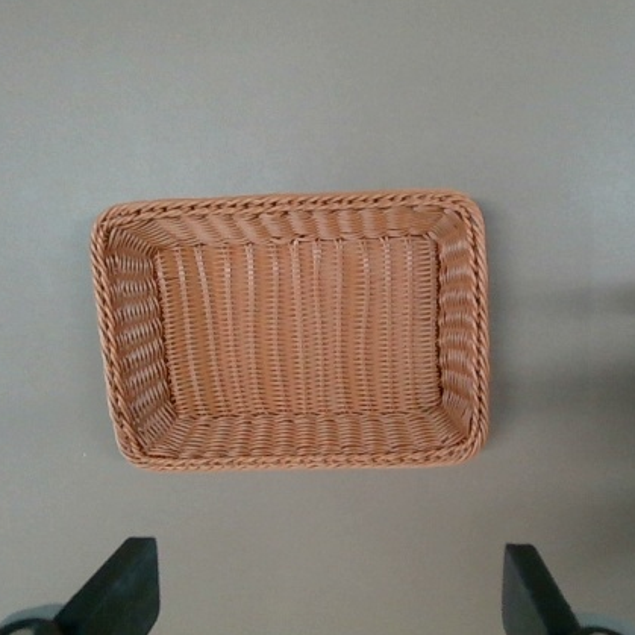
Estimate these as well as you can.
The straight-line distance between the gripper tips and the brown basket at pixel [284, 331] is four hundred thirty-two millimetres.
